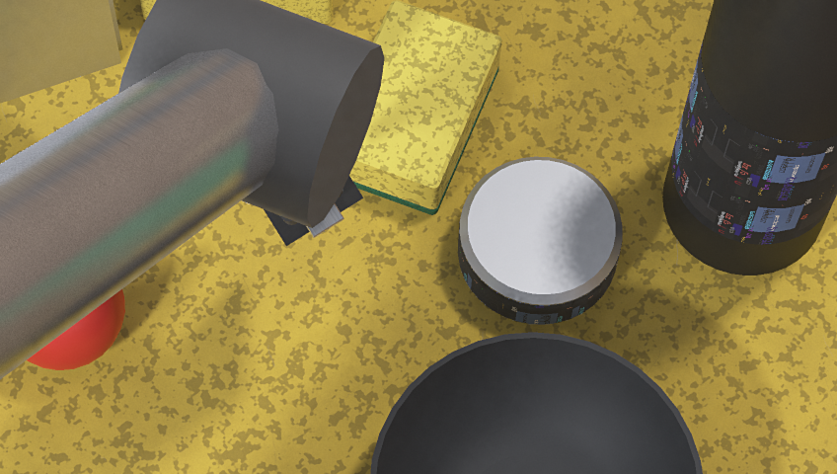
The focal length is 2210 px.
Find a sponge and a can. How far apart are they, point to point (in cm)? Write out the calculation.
Sponge: pixel (424, 105), depth ≈ 117.4 cm
Can: pixel (539, 240), depth ≈ 114.3 cm
Offset across the image ≈ 9.3 cm
Depth offset = 117.4 - 114.3 = 3.1 cm
Distance = sqrt(offset across the image^2 + depth offset^2) = sqrt(9.3^2 + 3.1^2) = 9.8 cm
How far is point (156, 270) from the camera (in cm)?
117.0
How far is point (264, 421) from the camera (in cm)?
113.6
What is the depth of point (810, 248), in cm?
118.3
